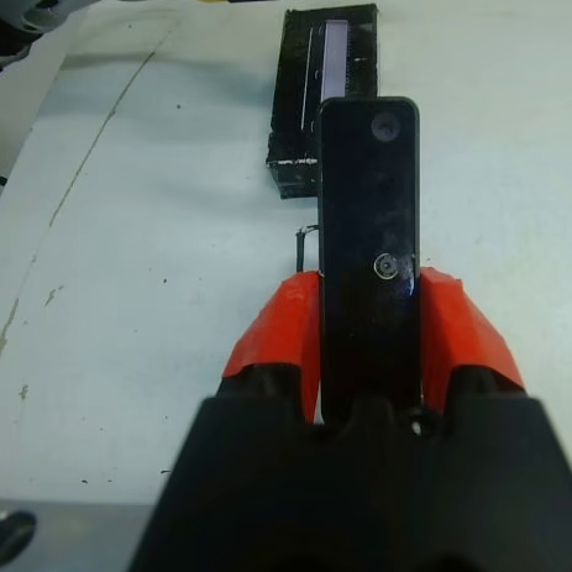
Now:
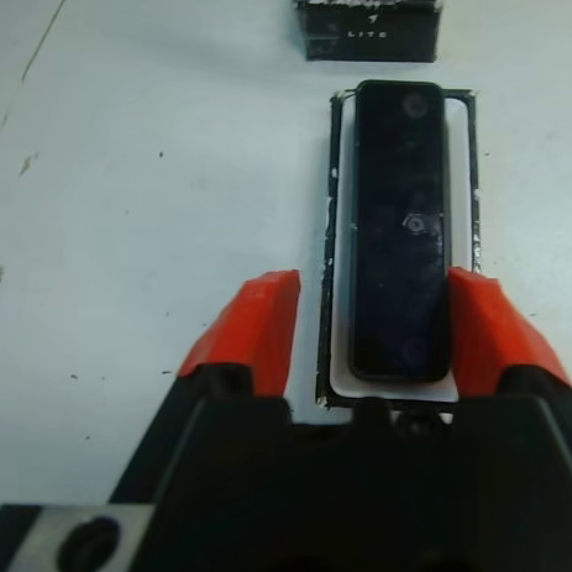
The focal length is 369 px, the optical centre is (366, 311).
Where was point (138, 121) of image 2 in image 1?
[146, 256]
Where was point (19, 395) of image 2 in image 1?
[35, 501]
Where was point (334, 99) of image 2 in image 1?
[299, 234]
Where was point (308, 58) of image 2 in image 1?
[282, 197]
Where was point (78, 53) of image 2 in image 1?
[97, 204]
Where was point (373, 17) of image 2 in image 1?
hidden
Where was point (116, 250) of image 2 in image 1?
[125, 364]
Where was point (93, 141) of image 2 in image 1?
[108, 274]
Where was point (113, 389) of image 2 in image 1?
[117, 490]
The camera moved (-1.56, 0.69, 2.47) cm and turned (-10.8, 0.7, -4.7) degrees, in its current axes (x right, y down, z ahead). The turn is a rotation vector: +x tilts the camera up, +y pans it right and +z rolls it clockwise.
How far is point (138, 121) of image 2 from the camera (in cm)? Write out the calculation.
In image 1: (146, 256)
Lens distortion: small
Corrected for the turn = (146, 256) rotated by (10.8, -0.7, 4.7) degrees = (136, 162)
Shift in y = 162 − 121 = 41 px
Pixels from centre = 162 − 311 = -149 px
Depth = (focal length × move down − pixels from centre × move ahead) ÷ shift = (369 × 0.69 − (-149) × 2.47) ÷ 41 = (254.61 − (-368.03)) ÷ 41 = 622.64 ÷ 41 = 15.2 cm
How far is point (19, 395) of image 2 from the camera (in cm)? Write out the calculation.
In image 1: (35, 501)
Lens distortion: too large to triangulate
Depth by eye ≈ 13.3 cm
